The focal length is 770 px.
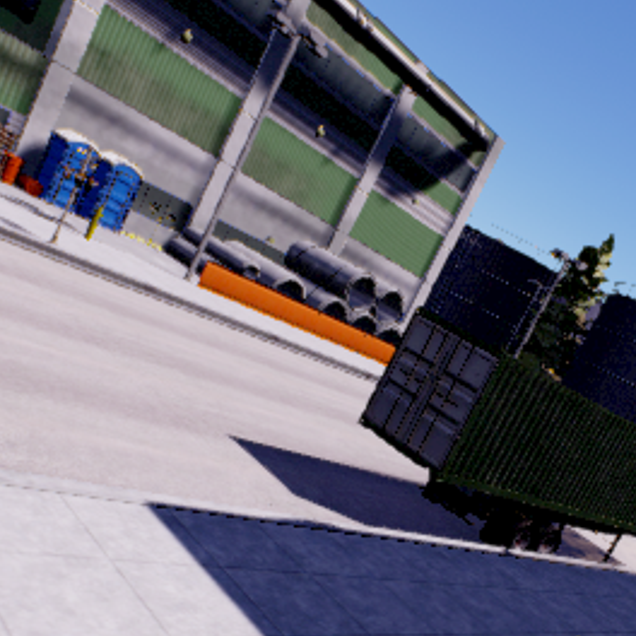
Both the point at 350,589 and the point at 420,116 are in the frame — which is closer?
the point at 350,589

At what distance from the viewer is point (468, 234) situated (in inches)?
2925

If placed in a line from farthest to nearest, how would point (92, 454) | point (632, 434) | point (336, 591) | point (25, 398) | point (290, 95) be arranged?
point (290, 95)
point (632, 434)
point (25, 398)
point (92, 454)
point (336, 591)

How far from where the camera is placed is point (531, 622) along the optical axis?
34.7ft

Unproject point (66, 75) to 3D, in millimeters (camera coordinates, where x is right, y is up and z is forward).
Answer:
(-9570, 9149, 36350)

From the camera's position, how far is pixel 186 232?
4088 centimetres

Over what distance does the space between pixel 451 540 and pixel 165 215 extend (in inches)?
1199

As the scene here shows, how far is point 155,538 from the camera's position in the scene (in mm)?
8127

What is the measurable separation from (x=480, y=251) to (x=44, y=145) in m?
45.1

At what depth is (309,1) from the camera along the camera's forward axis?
134ft

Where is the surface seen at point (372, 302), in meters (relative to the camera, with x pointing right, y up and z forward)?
(2.98, 0.60, 40.82)

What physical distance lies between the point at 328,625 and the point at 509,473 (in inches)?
277

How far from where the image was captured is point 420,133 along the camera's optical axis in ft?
156

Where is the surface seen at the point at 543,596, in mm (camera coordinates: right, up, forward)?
(3827, -4742, 12198)

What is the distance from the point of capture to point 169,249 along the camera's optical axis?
4039 centimetres

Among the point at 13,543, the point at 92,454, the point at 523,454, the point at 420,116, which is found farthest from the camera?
the point at 420,116

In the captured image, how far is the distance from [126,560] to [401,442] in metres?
6.87

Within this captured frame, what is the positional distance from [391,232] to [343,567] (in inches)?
1577

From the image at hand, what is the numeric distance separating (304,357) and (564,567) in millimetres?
15717

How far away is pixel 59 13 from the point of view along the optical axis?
37.1 meters

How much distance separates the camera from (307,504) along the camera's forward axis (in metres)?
12.3

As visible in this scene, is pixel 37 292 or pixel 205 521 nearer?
pixel 205 521

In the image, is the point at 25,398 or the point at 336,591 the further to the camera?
the point at 25,398
